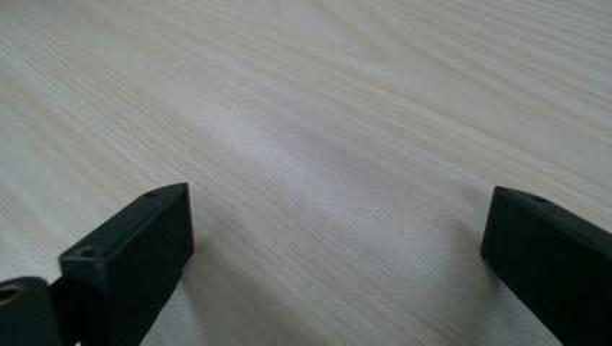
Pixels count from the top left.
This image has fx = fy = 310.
Of the point at (514, 49) and the point at (270, 276), the camera is farther from the point at (514, 49).
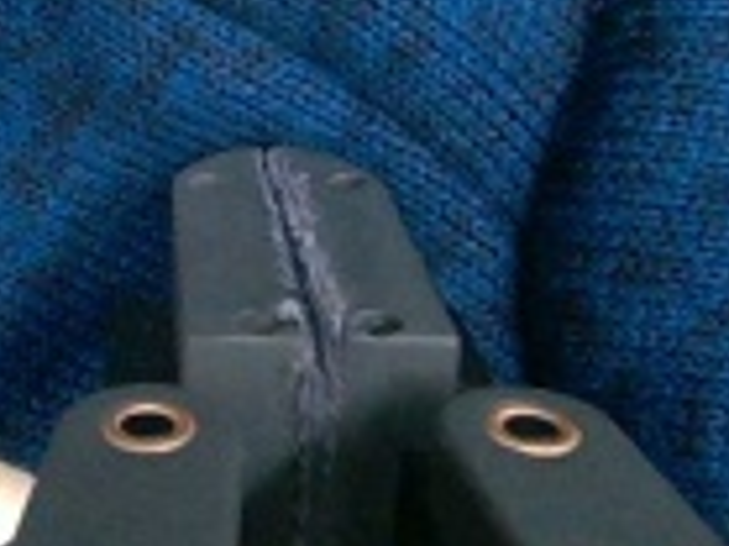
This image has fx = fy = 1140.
Of the point at (474, 170) and the point at (118, 417), the camera is farther from the point at (474, 170).
